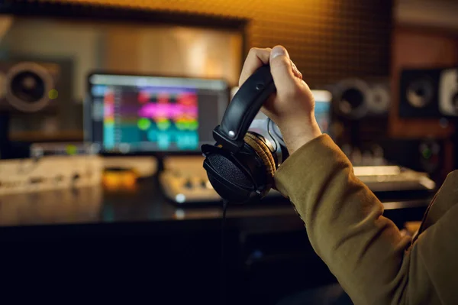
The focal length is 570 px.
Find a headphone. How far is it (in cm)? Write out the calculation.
Position in the image: (244, 146)
Endpoints: (235, 202), (261, 66)
Size in pixels = √((261 - 235)² + (202 - 66)²) = 138 px
Actual size ≈ 21.1 cm
Depth = focal length × actual size / size in pixels = 570 × 21.1 / 138 = 87.2 cm
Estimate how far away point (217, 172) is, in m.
0.88
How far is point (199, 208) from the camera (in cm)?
119.6
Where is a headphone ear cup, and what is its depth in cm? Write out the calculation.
Position in the image: (230, 173)
Endpoints: (205, 145), (251, 198)
Size in pixels = √((251 - 205)² + (198 - 145)²) = 70 px
Actual size ≈ 10.7 cm
Depth = focal length × actual size / size in pixels = 570 × 10.7 / 70 = 87.1 cm
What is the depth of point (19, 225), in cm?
106.2
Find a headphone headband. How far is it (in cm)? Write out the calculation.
Position in the image: (244, 108)
Endpoints: (223, 145), (269, 66)
Size in pixels = √((269 - 223)² + (145 - 66)²) = 91 px
Actual size ≈ 13.4 cm
Depth = focal length × actual size / size in pixels = 570 × 13.4 / 91 = 83.9 cm
